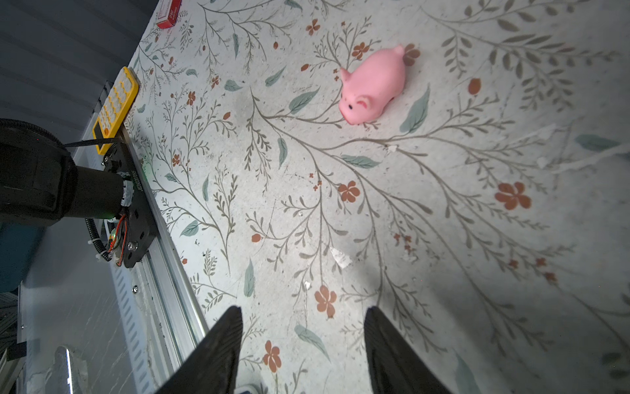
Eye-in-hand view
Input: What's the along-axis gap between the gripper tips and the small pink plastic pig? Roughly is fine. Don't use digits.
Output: eighty-seven millimetres
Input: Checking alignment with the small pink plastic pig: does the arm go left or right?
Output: right
